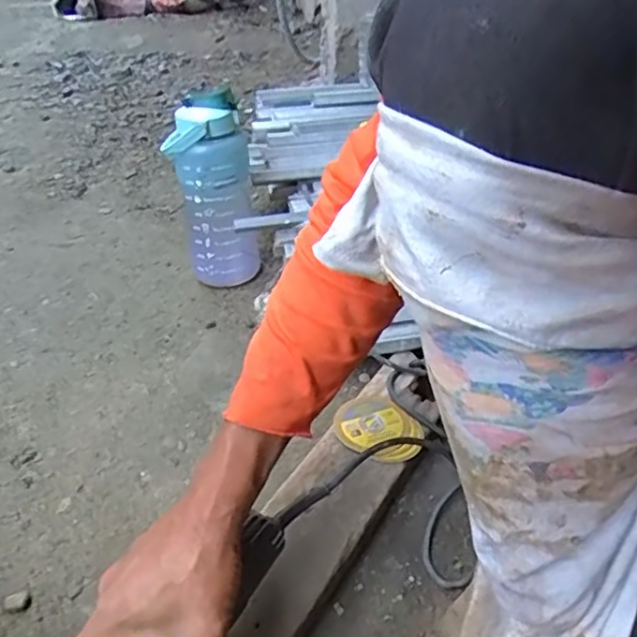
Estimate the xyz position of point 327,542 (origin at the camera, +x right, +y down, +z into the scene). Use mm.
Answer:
(8, 206, 558)

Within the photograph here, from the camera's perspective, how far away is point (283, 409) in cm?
41.1

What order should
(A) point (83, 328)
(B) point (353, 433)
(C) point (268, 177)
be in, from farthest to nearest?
1. (C) point (268, 177)
2. (A) point (83, 328)
3. (B) point (353, 433)

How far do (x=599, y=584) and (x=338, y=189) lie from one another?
300 mm

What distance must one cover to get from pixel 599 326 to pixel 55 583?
1.892 ft

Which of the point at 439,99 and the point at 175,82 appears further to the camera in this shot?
the point at 175,82

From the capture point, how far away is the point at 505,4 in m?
0.17

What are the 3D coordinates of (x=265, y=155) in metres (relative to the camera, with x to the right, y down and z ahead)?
(-0.093, -0.285, 1.064)

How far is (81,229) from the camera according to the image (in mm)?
1184

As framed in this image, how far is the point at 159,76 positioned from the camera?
200.2cm

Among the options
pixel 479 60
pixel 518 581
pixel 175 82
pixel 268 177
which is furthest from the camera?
pixel 175 82

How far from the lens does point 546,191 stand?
0.18 meters

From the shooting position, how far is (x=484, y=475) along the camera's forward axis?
32.6cm

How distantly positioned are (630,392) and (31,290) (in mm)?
971

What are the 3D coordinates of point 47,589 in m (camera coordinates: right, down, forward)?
(-0.262, 0.262, 0.587)

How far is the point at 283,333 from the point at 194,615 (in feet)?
0.62

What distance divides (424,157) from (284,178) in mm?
843

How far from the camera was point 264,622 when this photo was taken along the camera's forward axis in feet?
1.64

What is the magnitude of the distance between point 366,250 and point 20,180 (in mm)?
1317

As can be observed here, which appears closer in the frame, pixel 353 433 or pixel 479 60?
pixel 479 60

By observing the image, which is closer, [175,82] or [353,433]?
[353,433]

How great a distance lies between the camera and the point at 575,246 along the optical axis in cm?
19.6

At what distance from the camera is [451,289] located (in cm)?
21.8
